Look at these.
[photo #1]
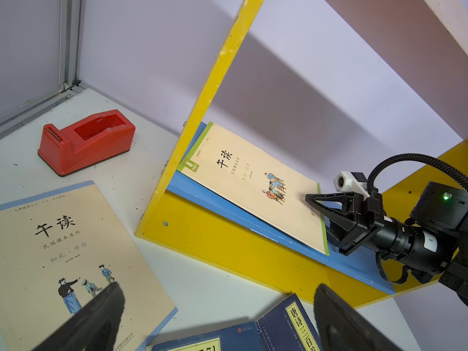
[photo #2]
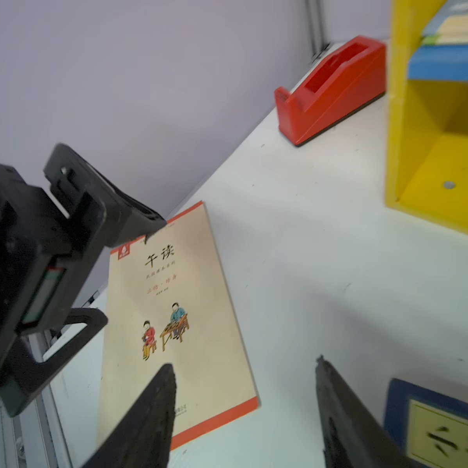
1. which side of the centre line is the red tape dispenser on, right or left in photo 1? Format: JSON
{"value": "left"}
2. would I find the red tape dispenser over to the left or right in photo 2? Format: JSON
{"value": "right"}
